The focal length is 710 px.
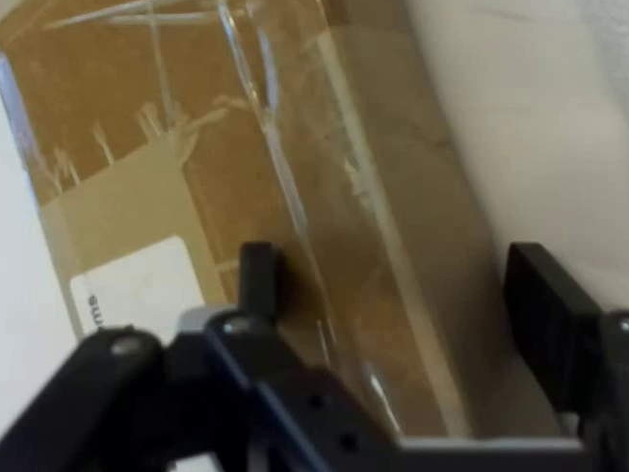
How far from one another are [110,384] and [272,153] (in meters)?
0.066

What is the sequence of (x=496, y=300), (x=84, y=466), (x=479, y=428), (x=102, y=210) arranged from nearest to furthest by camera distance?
(x=84, y=466)
(x=479, y=428)
(x=496, y=300)
(x=102, y=210)

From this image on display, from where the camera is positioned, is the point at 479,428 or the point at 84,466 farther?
the point at 479,428

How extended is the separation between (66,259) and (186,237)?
0.053 metres

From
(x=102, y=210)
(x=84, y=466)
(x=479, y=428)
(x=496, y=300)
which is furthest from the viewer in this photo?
(x=102, y=210)

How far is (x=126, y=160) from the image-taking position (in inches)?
7.09

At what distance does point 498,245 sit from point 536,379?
0.105ft

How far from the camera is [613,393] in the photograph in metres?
0.102

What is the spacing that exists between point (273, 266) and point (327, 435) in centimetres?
6.3

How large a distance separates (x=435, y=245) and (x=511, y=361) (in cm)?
3.2

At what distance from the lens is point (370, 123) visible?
5.56 inches

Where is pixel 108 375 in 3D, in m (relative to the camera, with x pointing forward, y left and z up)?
(0.107, 0.032, -0.021)

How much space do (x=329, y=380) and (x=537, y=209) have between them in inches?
3.37

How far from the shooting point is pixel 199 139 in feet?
0.538

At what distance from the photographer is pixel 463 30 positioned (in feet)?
0.557

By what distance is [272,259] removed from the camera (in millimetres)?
153

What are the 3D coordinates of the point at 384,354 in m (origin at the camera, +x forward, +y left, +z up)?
(0.145, -0.014, -0.024)

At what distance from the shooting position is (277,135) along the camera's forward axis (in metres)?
0.151

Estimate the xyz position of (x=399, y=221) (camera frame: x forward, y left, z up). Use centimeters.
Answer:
(14.1, -1.6, 0.3)

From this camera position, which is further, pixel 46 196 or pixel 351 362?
pixel 46 196

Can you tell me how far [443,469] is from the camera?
92 mm

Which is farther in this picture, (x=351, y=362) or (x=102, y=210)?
(x=102, y=210)

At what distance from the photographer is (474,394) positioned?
0.143 m
